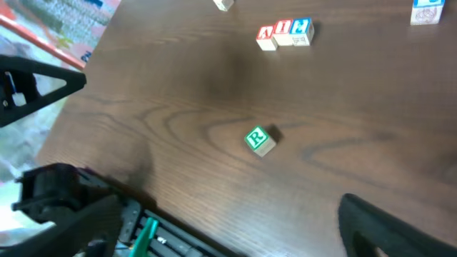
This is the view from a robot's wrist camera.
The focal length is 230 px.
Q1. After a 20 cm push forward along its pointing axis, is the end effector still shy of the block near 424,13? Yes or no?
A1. yes

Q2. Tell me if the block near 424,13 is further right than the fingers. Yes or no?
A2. yes

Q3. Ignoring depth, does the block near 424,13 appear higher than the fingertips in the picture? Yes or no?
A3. yes

